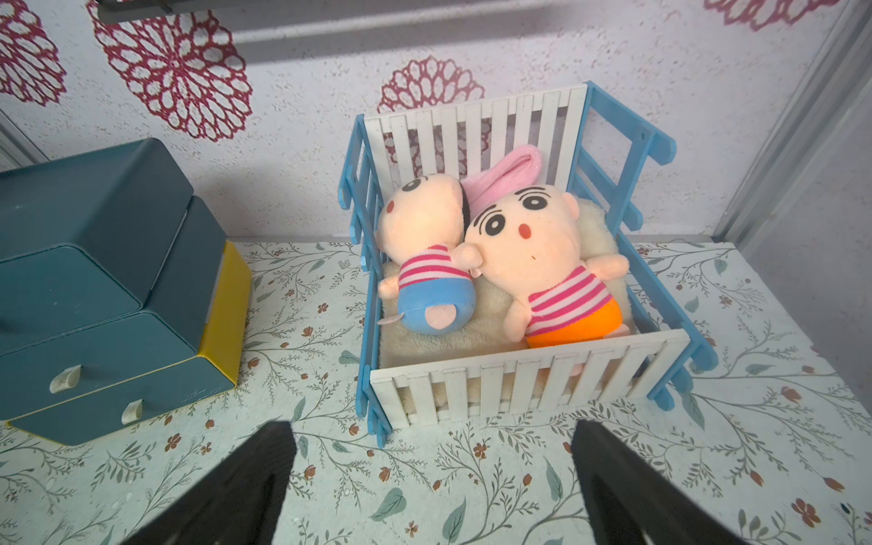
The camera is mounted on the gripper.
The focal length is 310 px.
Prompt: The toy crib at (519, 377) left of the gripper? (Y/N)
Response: N.

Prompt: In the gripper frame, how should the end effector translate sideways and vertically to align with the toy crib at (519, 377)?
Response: 7.6 centimeters to the right and 11.7 centimeters down.

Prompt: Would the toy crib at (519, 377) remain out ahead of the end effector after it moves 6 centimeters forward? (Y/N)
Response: Y.

